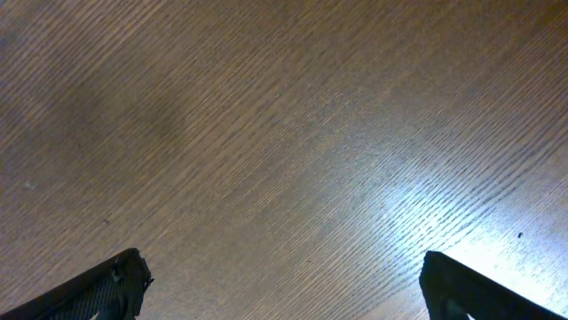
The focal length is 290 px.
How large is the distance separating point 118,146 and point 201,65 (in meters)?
0.075

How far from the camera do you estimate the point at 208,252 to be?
0.200 metres

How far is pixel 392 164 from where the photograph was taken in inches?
8.23

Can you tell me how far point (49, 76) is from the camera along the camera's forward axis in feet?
0.571

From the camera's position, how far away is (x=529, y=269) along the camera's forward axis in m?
0.236

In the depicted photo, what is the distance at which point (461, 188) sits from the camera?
21.9 cm

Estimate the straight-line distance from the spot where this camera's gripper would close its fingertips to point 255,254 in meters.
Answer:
0.116

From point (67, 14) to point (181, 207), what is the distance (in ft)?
0.447

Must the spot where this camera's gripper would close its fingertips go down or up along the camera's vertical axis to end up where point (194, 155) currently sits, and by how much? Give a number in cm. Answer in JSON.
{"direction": "up", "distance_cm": 3.7}

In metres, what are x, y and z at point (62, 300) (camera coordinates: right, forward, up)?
(-0.047, 0.061, -0.030)

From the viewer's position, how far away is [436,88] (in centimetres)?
20.6

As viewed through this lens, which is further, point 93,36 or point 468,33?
point 468,33

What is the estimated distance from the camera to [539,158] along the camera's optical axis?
0.224 metres

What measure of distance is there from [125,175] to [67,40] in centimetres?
8.9

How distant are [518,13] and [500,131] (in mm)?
85

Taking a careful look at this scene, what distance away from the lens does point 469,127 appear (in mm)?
213

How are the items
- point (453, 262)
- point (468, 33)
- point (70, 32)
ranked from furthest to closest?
1. point (468, 33)
2. point (70, 32)
3. point (453, 262)

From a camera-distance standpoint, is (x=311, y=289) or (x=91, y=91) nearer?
(x=91, y=91)

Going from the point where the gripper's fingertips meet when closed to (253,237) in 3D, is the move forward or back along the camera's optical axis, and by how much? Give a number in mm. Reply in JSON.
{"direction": "forward", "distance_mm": 108}

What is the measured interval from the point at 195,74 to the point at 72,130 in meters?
0.085

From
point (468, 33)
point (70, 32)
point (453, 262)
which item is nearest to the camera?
point (453, 262)

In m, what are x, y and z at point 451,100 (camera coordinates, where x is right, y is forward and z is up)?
(0.124, 0.209, 0.043)

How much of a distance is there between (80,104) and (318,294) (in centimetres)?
20.8

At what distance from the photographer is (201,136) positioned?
7.47 inches

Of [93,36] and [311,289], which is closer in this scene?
[93,36]

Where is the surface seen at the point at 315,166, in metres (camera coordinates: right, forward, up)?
(0.024, 0.202, -0.005)

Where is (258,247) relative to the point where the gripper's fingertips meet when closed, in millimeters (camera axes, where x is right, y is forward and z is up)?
(-16, 109, -28)
